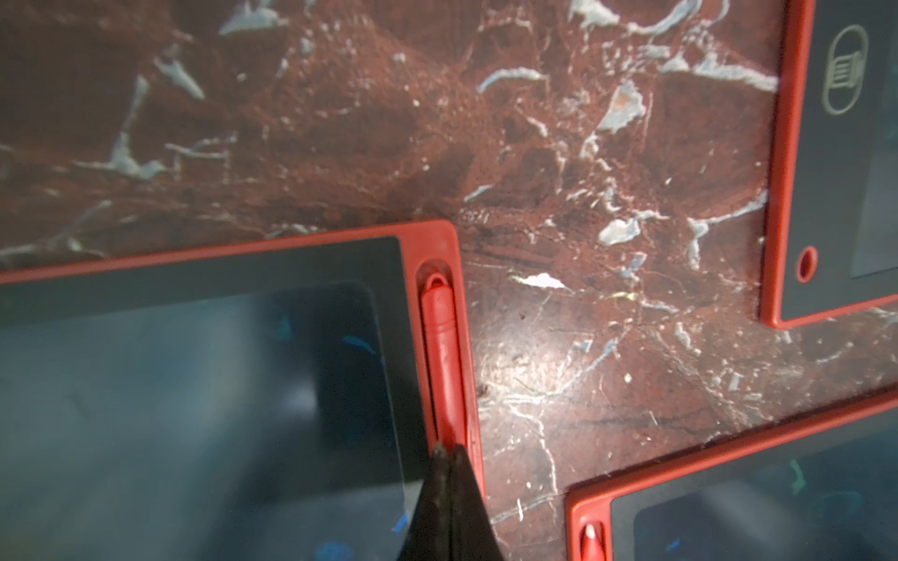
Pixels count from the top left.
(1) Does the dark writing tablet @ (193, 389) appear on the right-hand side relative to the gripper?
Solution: no
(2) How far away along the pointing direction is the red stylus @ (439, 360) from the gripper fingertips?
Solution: 0.7 centimetres
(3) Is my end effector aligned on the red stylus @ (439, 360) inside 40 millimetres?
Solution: yes
